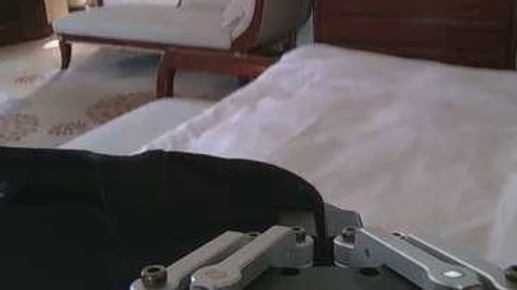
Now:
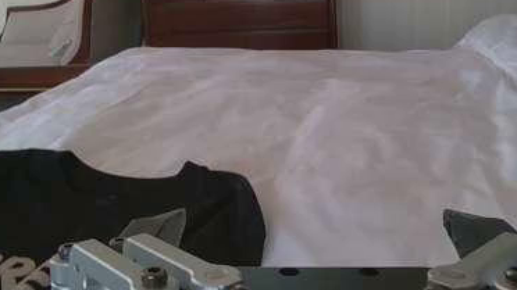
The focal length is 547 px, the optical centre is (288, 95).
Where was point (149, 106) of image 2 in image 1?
[330, 140]
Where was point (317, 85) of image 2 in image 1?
[512, 135]
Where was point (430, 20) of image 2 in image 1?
out of view
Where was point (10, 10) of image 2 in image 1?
out of view
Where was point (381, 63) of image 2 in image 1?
out of view
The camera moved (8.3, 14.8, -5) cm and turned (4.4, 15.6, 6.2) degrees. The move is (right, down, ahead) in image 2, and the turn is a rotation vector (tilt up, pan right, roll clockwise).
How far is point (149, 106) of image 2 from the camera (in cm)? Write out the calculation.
Same point in image 1: (330, 140)
Lens distortion: small
Without the rotation = (330, 140) rotated by (-4.4, -15.6, -6.2) degrees = (187, 187)
Shift in y = 187 - 106 = 81 px
Pixels from centre = 187 - 95 = 92 px
Depth = (focal length * move down - pixels from centre * move ahead) / shift = (547 * 14.8 - 92 * (-5)) / 81 = (8095.6 - (-460)) / 81 = 8555.6 / 81 = 105.6 cm
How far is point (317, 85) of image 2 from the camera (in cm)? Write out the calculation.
Same point in image 1: (512, 135)
Lens distortion: small
Without the rotation = (512, 135) rotated by (-4.4, -15.6, -6.2) degrees = (358, 158)
Shift in y = 158 - 85 = 73 px
Pixels from centre = 158 - 95 = 63 px
Depth = (focal length * move down - pixels from centre * move ahead) / shift = (547 * 14.8 - 63 * (-5)) / 73 = (8095.6 - (-315)) / 73 = 8410.6 / 73 = 115.2 cm
